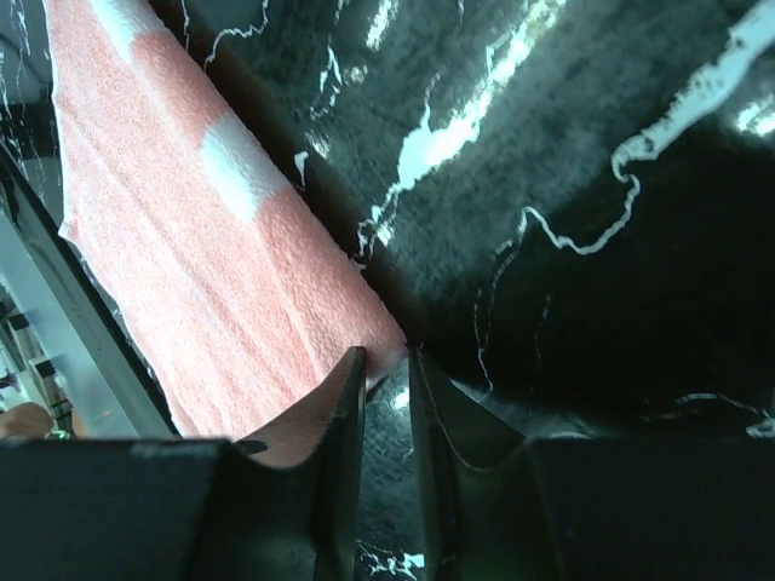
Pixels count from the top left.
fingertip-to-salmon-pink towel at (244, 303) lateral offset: Left 5.9 centimeters
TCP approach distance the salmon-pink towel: 4.2 centimeters
